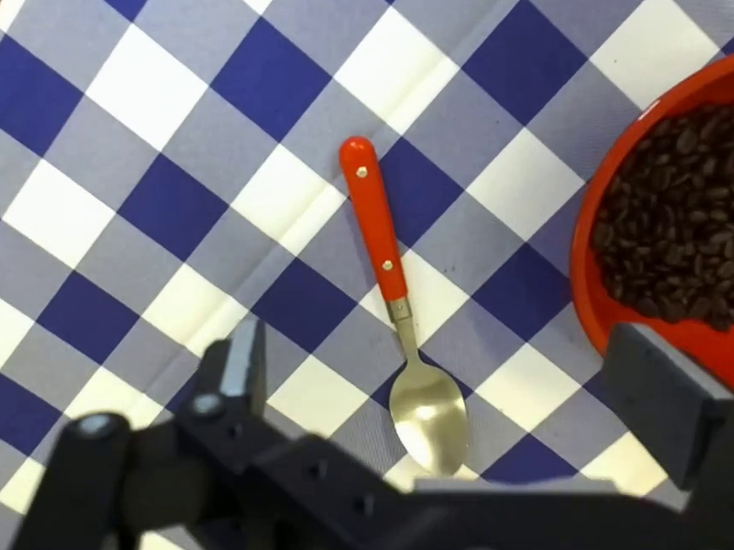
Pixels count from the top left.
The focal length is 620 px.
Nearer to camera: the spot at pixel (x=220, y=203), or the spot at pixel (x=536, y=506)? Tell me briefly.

The spot at pixel (x=536, y=506), I think.

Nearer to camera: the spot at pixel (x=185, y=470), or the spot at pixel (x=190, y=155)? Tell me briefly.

The spot at pixel (x=185, y=470), I think.

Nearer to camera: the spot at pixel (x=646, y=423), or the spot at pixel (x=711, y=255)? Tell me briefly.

The spot at pixel (x=646, y=423), I think.

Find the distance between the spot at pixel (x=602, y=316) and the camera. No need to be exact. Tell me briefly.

It's about 31 cm away.

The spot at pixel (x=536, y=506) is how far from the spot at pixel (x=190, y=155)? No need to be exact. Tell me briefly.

Estimated: 25 cm.

